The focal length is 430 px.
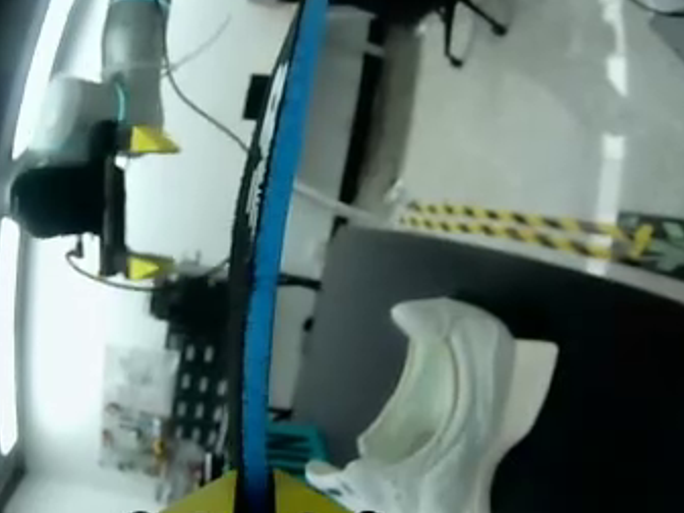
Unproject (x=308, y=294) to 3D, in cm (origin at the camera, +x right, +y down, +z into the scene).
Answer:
(-25.9, 29.1, 331.7)

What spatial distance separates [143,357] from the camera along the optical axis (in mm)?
2744

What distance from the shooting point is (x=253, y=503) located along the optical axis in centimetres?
9.2

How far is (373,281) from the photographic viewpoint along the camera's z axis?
671mm

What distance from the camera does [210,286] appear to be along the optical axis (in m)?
2.643

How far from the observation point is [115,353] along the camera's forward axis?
2.953 metres

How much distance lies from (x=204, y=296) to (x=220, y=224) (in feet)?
2.042

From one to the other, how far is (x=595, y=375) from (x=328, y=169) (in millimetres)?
3172

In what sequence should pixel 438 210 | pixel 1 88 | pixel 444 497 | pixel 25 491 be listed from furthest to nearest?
pixel 25 491 > pixel 1 88 > pixel 438 210 > pixel 444 497

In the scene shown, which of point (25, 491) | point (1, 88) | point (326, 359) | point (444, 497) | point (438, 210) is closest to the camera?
point (444, 497)

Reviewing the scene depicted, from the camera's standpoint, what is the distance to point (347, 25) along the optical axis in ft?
10.376

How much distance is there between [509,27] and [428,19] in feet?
3.223

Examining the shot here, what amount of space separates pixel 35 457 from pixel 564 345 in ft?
14.150

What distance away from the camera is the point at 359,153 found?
10.998 feet

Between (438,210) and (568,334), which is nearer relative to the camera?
(568,334)

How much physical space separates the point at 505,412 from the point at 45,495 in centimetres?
410.6

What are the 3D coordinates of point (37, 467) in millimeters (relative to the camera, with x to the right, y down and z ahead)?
(-2785, 1938, 2907)

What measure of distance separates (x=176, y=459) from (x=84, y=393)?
3.160 feet

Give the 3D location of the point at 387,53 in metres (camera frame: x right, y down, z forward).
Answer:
(0.413, -1.579, 3.100)

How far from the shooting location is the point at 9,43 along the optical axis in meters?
2.273

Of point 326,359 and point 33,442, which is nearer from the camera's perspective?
point 326,359

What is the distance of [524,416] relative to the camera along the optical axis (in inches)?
11.15

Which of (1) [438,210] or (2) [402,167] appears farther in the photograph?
(2) [402,167]
